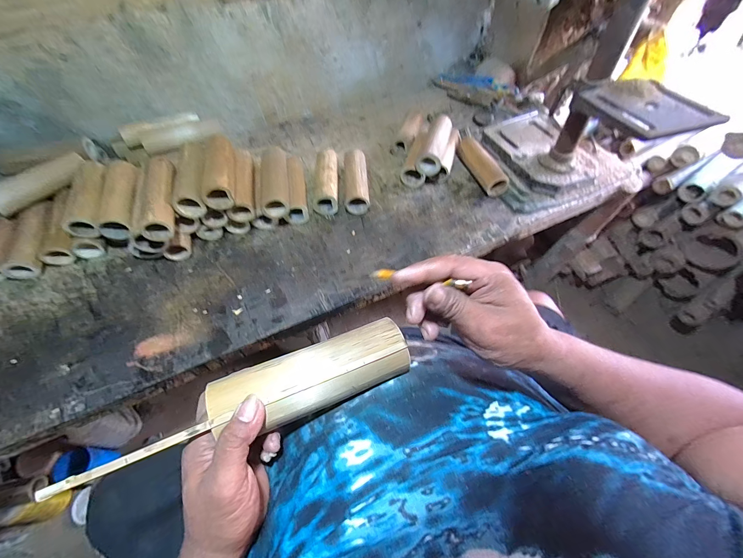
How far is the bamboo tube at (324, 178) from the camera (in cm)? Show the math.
Edges: (326, 149), (326, 216)
True size ≈ 16.1 cm
Size in the image = 216 - 149 = 67 px
Focal length ≈ 310 px
Depth = focal length × true size / size in the image = 310 × 16.1 / 67 = 74.5 cm
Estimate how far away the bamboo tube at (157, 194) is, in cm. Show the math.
Edges: (164, 156), (155, 242)
True size ≈ 16.0 cm
Size in the image = √((164 - 155)² + (242 - 156)²) = 86 px
Depth = focal length × true size / size in the image = 310 × 16.0 / 86 = 57.7 cm
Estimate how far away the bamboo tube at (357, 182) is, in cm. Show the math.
Edges: (353, 150), (358, 215)
True size ≈ 15.7 cm
Size in the image = √((358 - 353)² + (215 - 150)²) = 65 px
Depth = focal length × true size / size in the image = 310 × 15.7 / 65 = 74.9 cm
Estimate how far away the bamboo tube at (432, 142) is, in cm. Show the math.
Edges: (447, 115), (425, 176)
True size ≈ 15.5 cm
Size in the image = √((447 - 425)² + (176 - 115)²) = 65 px
Depth = focal length × true size / size in the image = 310 × 15.5 / 65 = 73.9 cm
